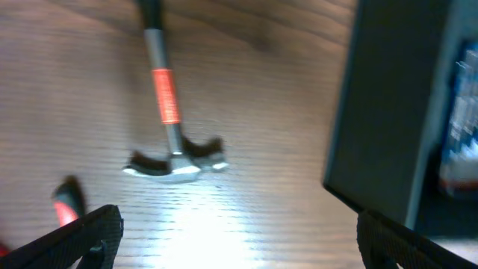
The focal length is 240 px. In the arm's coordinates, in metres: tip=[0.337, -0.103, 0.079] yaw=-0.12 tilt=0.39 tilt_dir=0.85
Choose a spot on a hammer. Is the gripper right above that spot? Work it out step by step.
Hammer: at (180, 170)
Where the gripper would land: (215, 169)
Offset right in the picture ≈ -0.023 m
Offset up in the picture ≈ 0.000 m
Picture right, in the arm's axes = (cos(yaw), sin(yaw)) = (cos(-0.12), sin(-0.12)) = (0.993, -0.120)
Picture up, in the arm's axes = (-sin(yaw), cos(yaw)) = (0.120, 0.993)
Move = offset right * picture right + offset up * picture up = -0.023 * (0.993, -0.120) + 0.000 * (0.120, 0.993) = (-0.023, 0.003) m
New position = tip + move = (0.337, -0.103) + (-0.023, 0.003) = (0.314, -0.100) m
Length of the move = sqrt((-0.023)^2 + 0.003^2) = 0.023 m
Lined up (within 0.02 m)? 0.023 >= 0.02, so no
